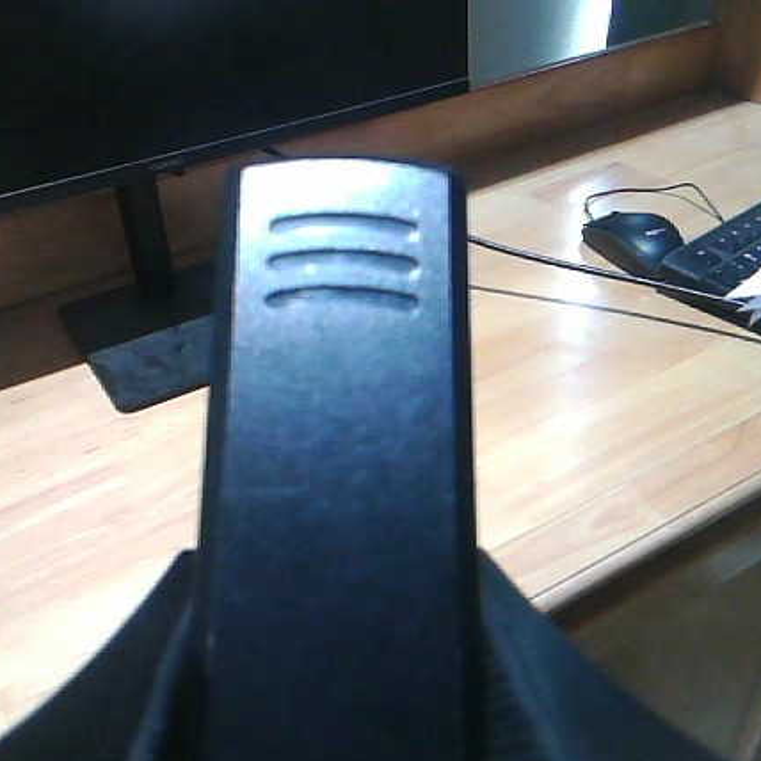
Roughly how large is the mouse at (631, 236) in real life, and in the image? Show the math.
Real size ~ 5.6 cm
Opposite edges: (614, 264), (647, 213)
Size in pixels = sqrt((647 - 614)**2 + (264 - 213)**2) = 61 px
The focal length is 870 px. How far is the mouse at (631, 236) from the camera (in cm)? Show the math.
Depth = focal length * real size / size in pixels = 870 * 5.6 / 61 = 79.9 cm
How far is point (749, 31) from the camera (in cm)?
107.0
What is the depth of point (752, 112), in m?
1.06
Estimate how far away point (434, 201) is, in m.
0.12
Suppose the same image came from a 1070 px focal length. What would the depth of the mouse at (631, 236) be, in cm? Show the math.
Depth = focal length * real size / size in pixels = 1070 * 5.6 / 61 = 98.2 cm
